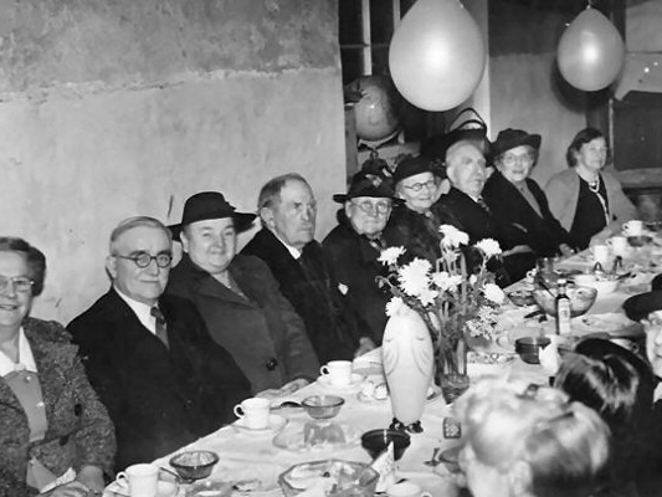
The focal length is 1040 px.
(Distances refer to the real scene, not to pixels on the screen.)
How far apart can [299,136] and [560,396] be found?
3.65m

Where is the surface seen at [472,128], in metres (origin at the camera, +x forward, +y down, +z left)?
(6.80, -0.78, -0.93)

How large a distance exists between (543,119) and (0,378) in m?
5.89

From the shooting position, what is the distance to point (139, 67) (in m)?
4.07

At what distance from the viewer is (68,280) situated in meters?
3.81

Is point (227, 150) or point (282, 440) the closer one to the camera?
point (282, 440)

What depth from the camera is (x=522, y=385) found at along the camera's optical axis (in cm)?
180

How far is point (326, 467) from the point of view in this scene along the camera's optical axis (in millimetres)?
2565

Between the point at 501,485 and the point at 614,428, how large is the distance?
1.29ft

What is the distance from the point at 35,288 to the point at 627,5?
681 centimetres

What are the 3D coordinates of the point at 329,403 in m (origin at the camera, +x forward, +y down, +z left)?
(3.04, 0.45, 0.00)

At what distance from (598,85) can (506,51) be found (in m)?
0.73

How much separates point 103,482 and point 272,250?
4.97 feet

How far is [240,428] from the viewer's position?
292cm

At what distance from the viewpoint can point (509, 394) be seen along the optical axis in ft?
5.79

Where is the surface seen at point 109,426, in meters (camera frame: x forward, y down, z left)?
(3.29, 0.56, 0.70)

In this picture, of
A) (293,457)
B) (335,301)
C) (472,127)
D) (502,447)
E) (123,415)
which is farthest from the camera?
(472,127)

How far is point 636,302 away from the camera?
280 centimetres

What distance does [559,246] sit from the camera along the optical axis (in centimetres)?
625

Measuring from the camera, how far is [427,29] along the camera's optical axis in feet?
15.1

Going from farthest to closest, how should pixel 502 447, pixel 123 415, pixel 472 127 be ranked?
pixel 472 127
pixel 123 415
pixel 502 447

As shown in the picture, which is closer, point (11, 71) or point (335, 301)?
point (11, 71)

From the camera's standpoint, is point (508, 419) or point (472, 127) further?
point (472, 127)
